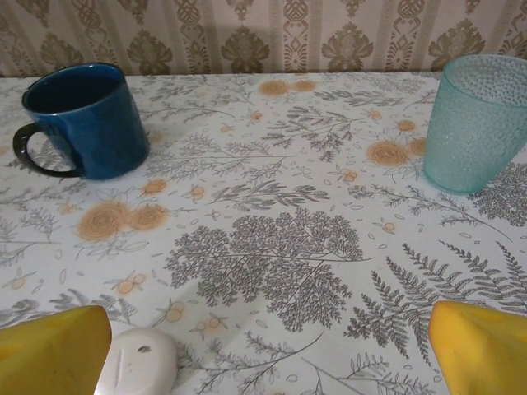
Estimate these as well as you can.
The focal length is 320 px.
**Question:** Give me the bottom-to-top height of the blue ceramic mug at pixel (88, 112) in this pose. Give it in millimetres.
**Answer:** 86 millimetres

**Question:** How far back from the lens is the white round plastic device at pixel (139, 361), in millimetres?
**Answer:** 189 millimetres

